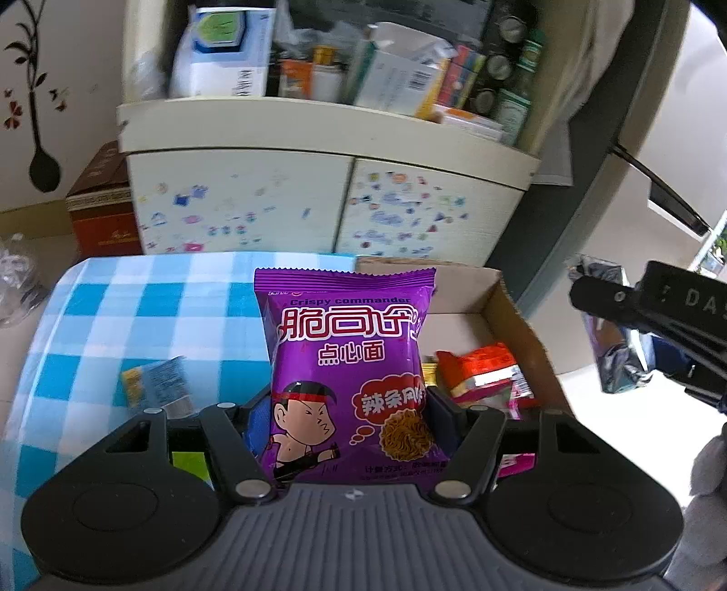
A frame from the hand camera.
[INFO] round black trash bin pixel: no round black trash bin in this image
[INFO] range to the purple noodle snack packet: 5.1 inches
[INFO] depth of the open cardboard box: 14.6 inches
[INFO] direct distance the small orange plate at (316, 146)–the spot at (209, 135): not in view
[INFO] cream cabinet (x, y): (317, 200)
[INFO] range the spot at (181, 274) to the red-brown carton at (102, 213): 11.8 inches
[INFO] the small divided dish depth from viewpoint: no small divided dish visible
